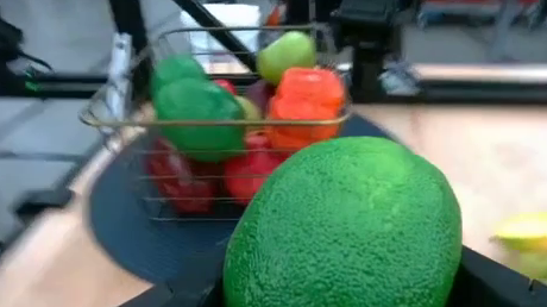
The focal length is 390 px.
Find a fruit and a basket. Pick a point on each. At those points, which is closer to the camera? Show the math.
Fruit: at (289, 52), depth ≈ 45.8 cm
Basket: at (192, 183), depth ≈ 35.9 cm
Depths: 35.9 < 45.8
Closer: basket
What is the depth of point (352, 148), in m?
0.080
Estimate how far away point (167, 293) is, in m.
0.068
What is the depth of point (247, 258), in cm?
7.3
